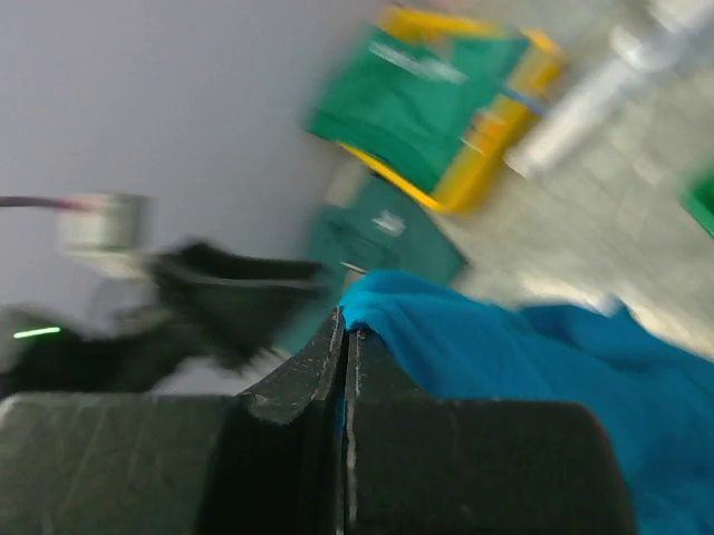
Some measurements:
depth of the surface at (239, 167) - 75.8 centimetres
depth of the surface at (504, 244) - 56.5 centimetres
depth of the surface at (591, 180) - 50.9 centimetres
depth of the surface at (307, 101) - 80.0 centimetres
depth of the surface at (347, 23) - 80.8 centimetres
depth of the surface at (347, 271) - 71.4 centimetres
